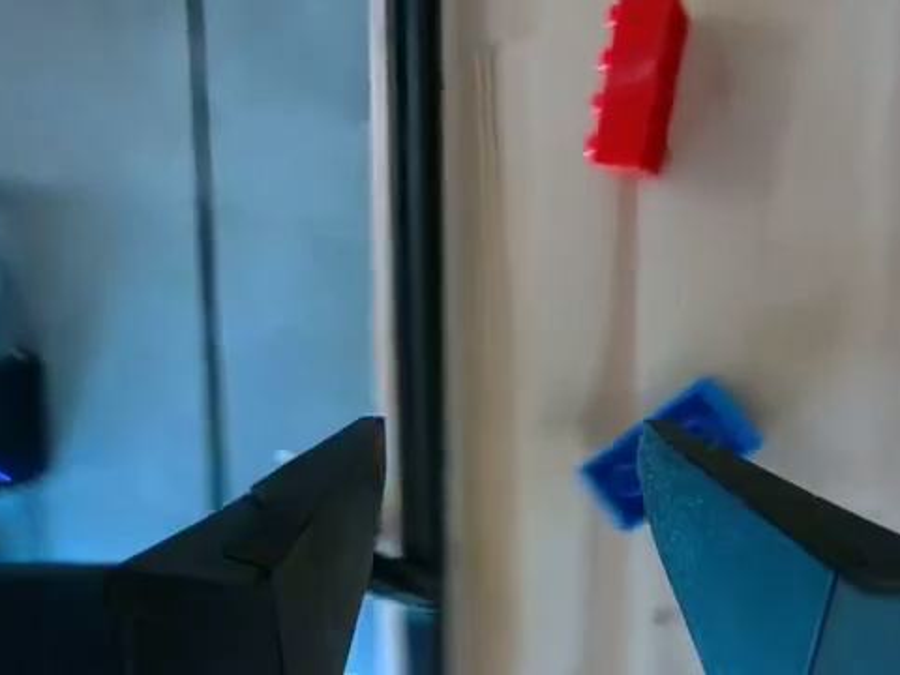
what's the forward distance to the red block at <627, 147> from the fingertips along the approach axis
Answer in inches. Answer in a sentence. The forward offset of the red block at <627, 147> from the gripper's fingertips along the approach axis is 5 in.
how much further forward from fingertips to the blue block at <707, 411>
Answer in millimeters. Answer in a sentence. Projected onto the approach axis, the distance from the fingertips to the blue block at <707, 411> comes to 109 mm.
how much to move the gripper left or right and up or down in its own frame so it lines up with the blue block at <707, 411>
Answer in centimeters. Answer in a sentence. In the gripper's own frame, pointing the fingers straight at the blue block at <707, 411> calls for a shift of 8 cm right and 5 cm down.
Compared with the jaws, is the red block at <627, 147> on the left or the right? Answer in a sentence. The side of the gripper that the red block at <627, 147> is on is the right.
